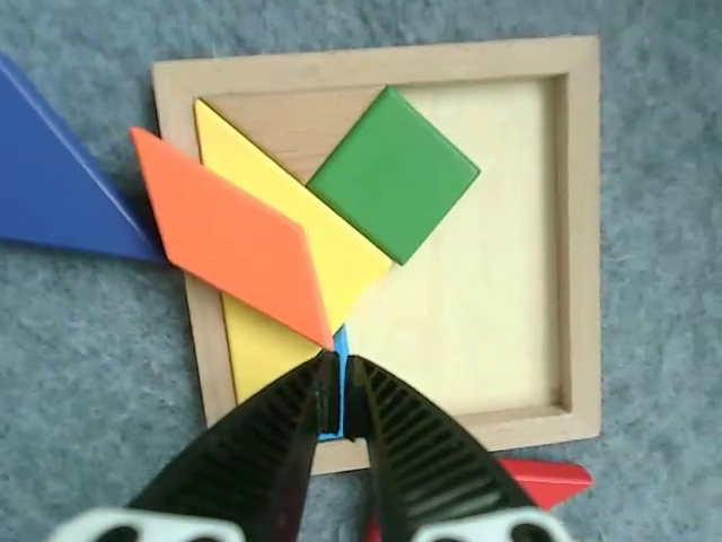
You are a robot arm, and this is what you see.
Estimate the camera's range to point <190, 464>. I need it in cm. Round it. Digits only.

8

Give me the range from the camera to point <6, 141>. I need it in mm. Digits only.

129

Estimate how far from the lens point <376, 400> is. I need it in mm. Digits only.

109

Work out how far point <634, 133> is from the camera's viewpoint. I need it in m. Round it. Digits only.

0.16

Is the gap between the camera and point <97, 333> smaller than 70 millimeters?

Nope.

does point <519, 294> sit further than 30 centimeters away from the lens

Nope.

